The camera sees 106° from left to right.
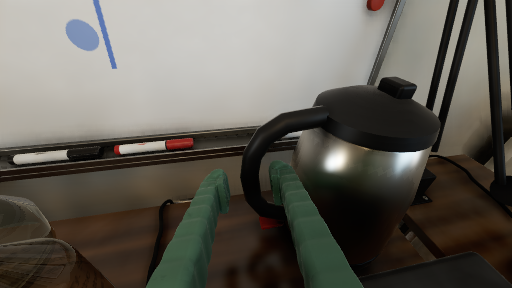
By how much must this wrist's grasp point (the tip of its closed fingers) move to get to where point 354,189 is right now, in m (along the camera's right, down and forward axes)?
(0.103, -0.001, -0.040)

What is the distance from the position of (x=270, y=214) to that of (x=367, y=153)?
0.490ft

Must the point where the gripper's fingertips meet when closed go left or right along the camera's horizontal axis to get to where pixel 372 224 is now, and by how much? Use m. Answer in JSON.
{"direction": "right", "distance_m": 0.129}

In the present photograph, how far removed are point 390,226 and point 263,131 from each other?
17.4 cm

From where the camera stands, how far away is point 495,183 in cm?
26.4

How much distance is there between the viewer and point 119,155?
0.357 metres

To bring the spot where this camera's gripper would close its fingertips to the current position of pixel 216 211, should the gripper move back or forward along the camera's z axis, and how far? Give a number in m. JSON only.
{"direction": "back", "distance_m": 0.050}

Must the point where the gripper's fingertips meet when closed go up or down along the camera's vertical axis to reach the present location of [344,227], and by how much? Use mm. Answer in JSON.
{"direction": "down", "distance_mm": 46}

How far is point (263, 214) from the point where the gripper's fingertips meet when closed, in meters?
0.059

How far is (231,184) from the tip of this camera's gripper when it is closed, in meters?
0.312

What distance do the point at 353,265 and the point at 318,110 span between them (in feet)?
0.690

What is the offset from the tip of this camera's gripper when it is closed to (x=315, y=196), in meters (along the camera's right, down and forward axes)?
(0.074, 0.013, -0.012)

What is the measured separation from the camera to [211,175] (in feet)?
0.711

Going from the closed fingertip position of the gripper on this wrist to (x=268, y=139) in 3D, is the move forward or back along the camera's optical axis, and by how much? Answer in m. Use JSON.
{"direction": "back", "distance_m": 0.041}

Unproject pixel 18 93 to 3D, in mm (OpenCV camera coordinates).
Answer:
(-368, -78, 302)

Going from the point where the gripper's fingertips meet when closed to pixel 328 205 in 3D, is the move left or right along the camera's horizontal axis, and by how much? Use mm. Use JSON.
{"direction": "right", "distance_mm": 86}

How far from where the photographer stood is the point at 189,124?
1.273 ft

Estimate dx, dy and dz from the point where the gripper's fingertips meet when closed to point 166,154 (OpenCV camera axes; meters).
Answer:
(-0.150, -0.027, 0.116)

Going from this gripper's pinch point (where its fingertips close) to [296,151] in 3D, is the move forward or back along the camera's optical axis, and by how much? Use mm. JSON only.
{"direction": "forward", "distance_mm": 21}

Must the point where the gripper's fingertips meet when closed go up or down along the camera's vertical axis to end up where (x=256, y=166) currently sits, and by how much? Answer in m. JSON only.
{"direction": "up", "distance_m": 0.022}
